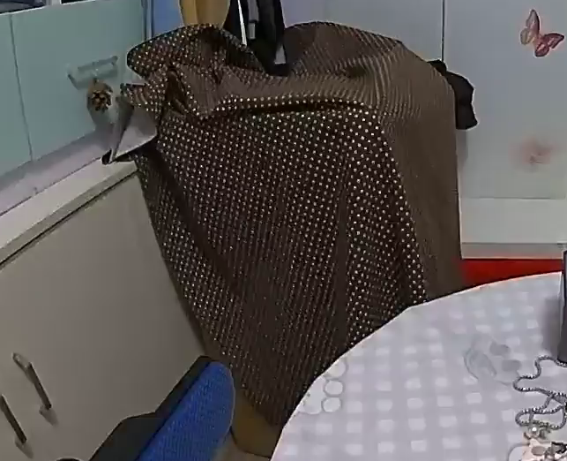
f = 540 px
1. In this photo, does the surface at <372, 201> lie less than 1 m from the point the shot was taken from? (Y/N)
Y
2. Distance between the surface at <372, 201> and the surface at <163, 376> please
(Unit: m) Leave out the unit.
0.550
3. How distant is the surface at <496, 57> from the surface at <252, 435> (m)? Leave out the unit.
1.192
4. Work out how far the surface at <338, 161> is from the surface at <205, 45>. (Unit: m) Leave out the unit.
0.478
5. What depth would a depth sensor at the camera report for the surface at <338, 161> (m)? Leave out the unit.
0.834
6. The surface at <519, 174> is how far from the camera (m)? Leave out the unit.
1.491
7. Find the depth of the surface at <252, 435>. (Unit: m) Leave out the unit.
1.242
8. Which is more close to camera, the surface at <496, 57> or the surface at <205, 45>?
surface at <205, 45>
